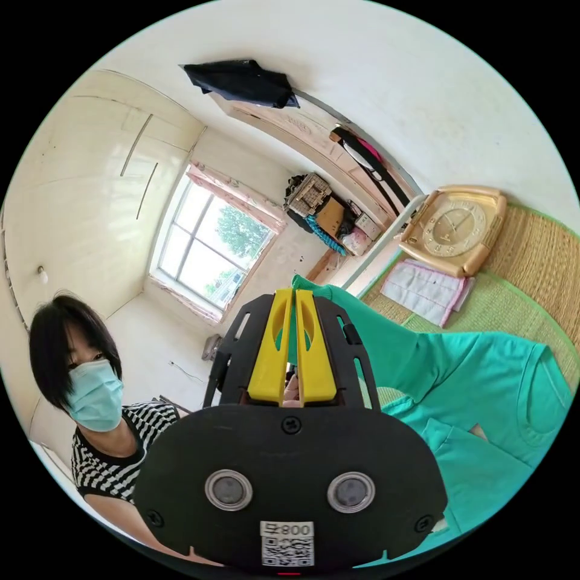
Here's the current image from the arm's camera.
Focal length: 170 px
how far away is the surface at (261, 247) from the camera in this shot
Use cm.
343.7

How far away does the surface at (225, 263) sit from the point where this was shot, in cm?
370.3

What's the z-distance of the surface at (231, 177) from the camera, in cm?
266.4

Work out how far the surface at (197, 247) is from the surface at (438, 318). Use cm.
431.1

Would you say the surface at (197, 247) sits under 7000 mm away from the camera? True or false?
true

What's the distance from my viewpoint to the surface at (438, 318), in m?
0.418

